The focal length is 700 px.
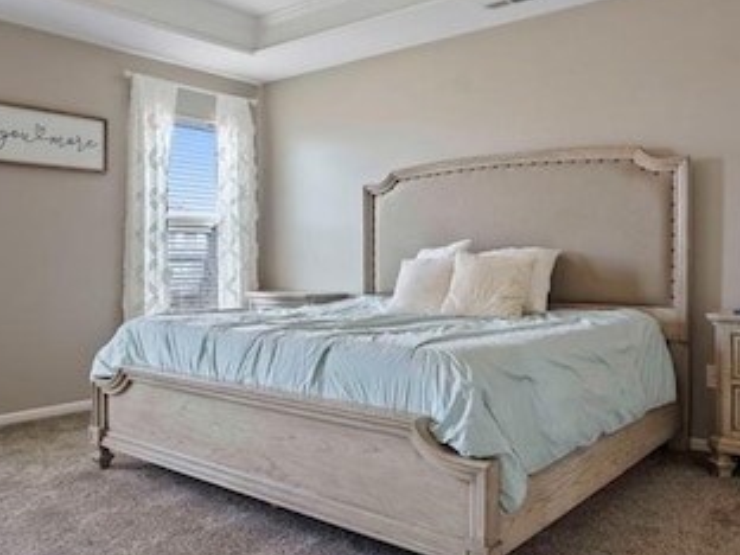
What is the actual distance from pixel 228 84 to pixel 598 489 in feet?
13.5

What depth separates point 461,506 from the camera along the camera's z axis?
2134mm

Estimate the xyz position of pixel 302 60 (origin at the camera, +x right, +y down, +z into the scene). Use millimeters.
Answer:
(-531, -1644, 5184)

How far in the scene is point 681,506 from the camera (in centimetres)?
302

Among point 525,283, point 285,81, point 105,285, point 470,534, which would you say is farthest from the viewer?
point 285,81

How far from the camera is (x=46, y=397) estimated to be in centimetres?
438

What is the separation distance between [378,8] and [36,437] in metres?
3.28

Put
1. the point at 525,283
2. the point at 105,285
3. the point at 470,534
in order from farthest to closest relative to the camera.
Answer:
the point at 105,285, the point at 525,283, the point at 470,534

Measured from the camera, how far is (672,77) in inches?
154

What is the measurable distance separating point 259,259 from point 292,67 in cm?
159

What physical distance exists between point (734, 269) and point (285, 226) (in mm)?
3232

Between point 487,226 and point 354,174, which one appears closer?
point 487,226

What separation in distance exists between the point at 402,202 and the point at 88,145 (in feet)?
7.17

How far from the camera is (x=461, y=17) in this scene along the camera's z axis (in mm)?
4318

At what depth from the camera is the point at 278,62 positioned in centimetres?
523

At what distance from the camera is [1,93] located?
161 inches

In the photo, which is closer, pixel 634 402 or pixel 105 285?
pixel 634 402

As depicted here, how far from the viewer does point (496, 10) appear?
4.22 meters

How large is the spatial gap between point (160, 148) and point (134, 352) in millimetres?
2180

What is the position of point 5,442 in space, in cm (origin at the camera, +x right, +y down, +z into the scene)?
(-204, 92, 372)

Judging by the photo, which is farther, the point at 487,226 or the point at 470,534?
the point at 487,226

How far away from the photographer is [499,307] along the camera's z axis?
12.2 ft

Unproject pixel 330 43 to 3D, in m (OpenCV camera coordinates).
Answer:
(-0.29, -1.63, 4.80)
